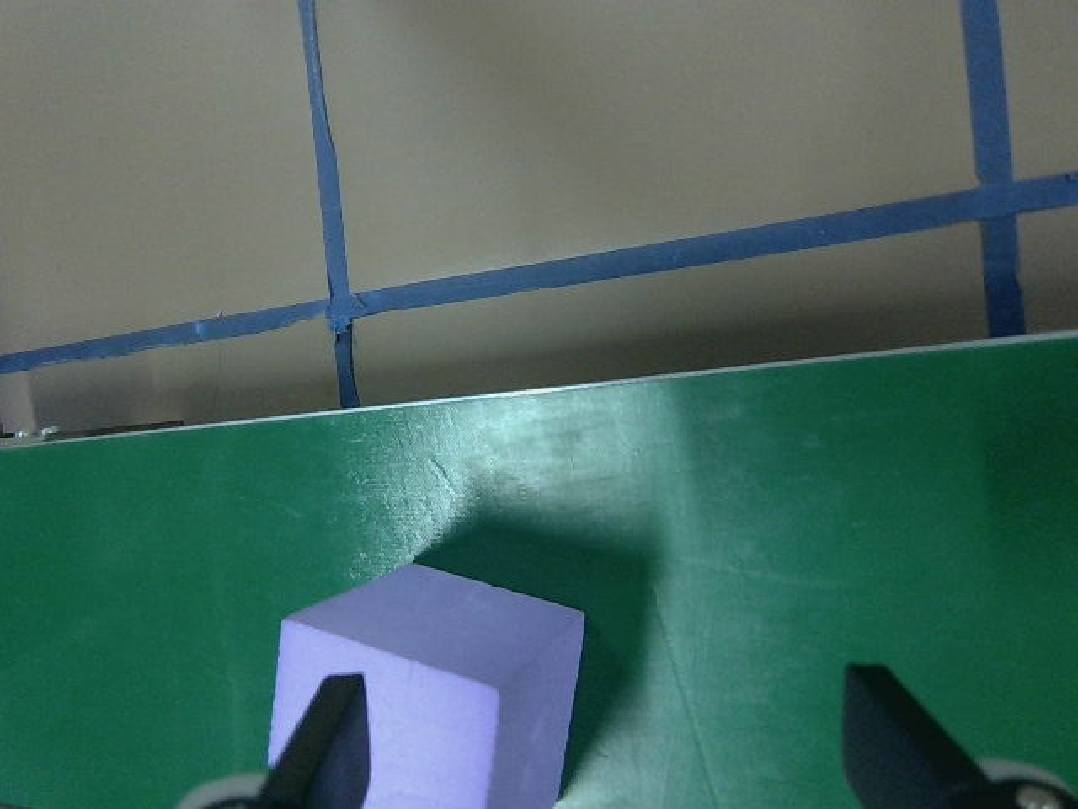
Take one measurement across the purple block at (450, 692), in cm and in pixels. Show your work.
True size ≈ 7.9 cm
Edges: (277, 674), (571, 706)
Size in the image = √((571 - 277)² + (706 - 674)²) = 296 px
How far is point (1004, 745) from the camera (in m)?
0.186
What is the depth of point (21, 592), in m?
0.309
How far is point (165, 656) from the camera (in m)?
0.285
